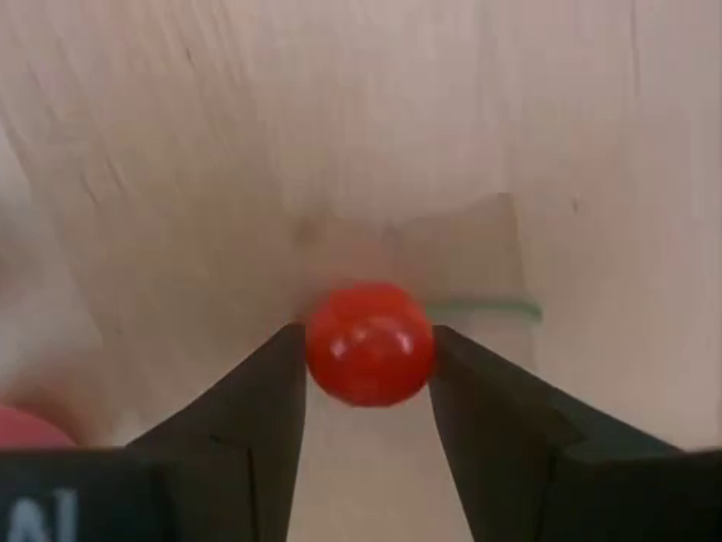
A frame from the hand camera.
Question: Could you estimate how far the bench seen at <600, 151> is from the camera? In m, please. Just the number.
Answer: 0.11

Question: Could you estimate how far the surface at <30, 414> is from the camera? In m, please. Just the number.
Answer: 0.10

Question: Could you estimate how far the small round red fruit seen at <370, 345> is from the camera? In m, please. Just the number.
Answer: 0.09

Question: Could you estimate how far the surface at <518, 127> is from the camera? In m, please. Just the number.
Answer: 0.10

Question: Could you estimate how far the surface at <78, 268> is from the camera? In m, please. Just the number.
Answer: 0.10

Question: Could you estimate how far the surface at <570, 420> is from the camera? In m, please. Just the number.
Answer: 0.06

